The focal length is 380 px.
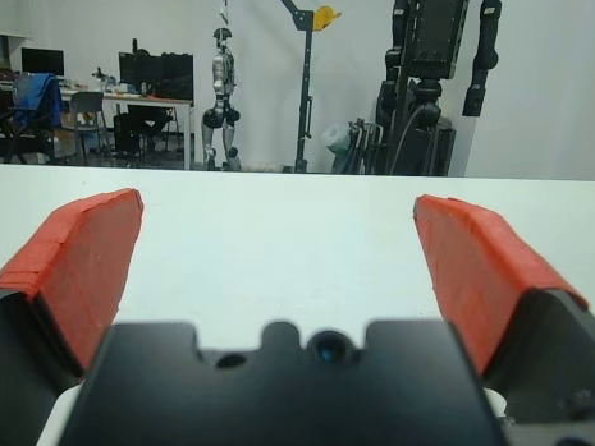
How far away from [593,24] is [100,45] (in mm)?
3947

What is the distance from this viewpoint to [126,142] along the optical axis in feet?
11.06

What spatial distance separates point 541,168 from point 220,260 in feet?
8.44

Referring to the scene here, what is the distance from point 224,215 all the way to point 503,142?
232.7cm

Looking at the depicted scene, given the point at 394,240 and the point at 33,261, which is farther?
the point at 394,240

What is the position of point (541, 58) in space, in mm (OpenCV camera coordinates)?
(1344, -907, 2200)

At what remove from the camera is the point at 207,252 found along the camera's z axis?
359mm

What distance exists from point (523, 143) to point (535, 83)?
33.1cm

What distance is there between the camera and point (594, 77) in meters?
2.22

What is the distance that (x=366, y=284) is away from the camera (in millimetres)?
321

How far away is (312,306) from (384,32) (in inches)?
110.71

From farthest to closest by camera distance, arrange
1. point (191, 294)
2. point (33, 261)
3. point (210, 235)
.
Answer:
1. point (210, 235)
2. point (191, 294)
3. point (33, 261)

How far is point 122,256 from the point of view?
0.11 meters

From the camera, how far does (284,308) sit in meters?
0.27

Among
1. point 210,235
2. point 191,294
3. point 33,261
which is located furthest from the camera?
point 210,235

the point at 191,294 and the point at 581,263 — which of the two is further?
the point at 581,263

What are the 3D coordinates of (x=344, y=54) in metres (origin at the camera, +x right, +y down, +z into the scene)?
(0.325, -1.164, 2.722)

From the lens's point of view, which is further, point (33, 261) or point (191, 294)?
point (191, 294)

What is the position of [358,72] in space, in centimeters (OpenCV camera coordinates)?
(42.7, -105.2, 275.3)

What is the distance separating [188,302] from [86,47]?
4.42 meters

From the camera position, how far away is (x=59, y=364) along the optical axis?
0.08 meters

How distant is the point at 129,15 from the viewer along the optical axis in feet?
12.09

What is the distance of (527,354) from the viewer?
7.9 cm
